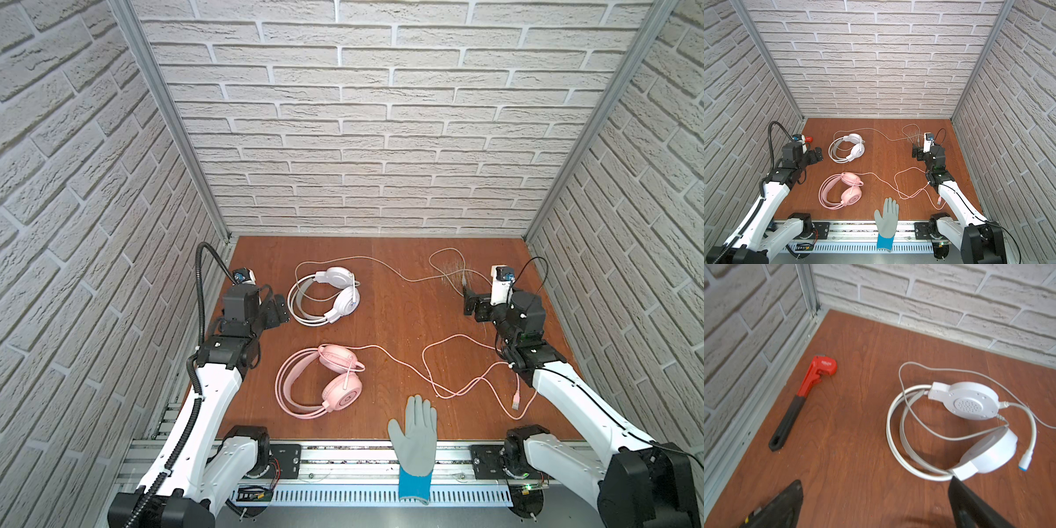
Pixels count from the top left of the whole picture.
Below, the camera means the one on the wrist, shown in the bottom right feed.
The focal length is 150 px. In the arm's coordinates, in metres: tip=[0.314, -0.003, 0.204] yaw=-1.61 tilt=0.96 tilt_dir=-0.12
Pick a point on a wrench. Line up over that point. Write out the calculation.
Wrench: pixel (806, 387)
Where the gripper would land: (860, 486)
Offset right in the picture ≈ -0.130 m
Offset up in the picture ≈ 0.181 m
Picture right, in the arm's axes = (cos(yaw), sin(yaw)) = (cos(-1.61), sin(-1.61)) = (-0.039, -0.999)
Picture up, in the arm's axes = (-sin(yaw), cos(yaw)) = (0.999, -0.039)
Move = offset right × picture right + offset up × picture up = -0.130 × (-0.039, -0.999) + 0.181 × (0.999, -0.039) = (0.186, 0.123) m
Goal = tip + move = (0.314, -0.003) + (0.186, 0.123) = (0.500, 0.120) m
Distance to move = √(0.186² + 0.123²) = 0.223 m
Lined up before the move (within 0.02 m)? 0.223 ≥ 0.02, so no
